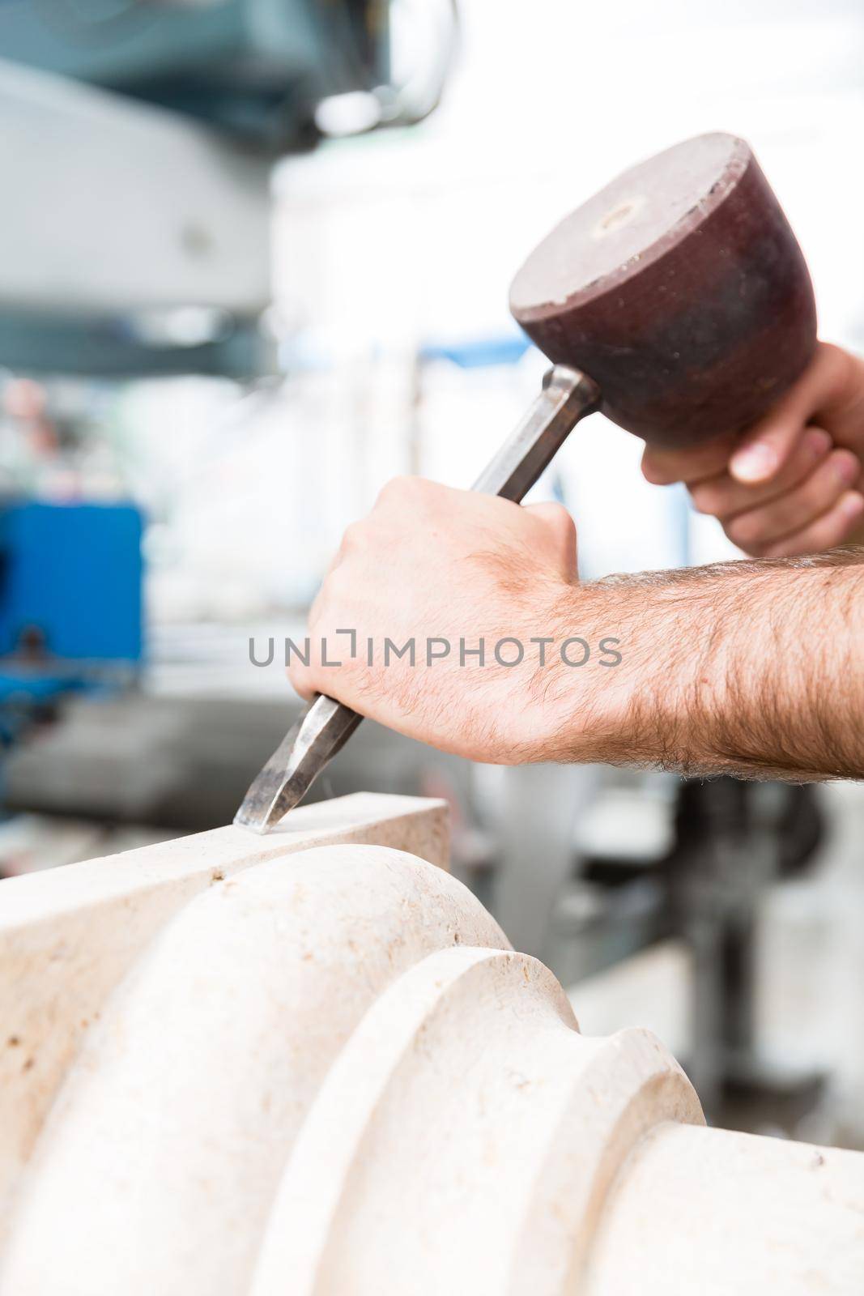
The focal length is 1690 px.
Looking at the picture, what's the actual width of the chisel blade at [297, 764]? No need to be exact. 2 centimeters
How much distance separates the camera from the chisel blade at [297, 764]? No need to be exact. 63 centimeters
